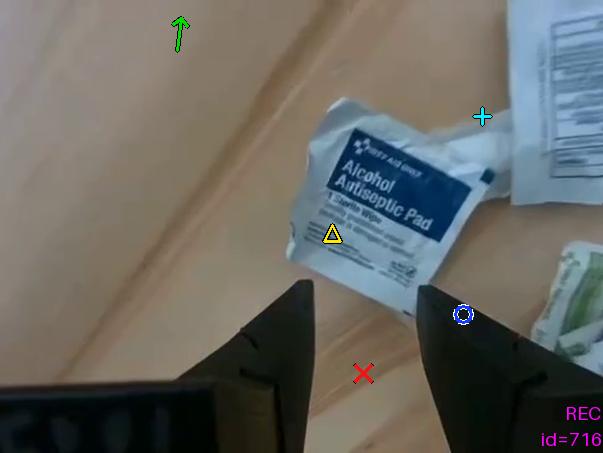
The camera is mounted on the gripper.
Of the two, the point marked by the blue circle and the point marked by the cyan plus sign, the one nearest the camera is the point marked by the blue circle.
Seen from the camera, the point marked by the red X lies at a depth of 13.9 centimeters.
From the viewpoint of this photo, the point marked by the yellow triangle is 12.1 centimeters away.
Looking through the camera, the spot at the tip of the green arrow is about 11.3 centimeters away.
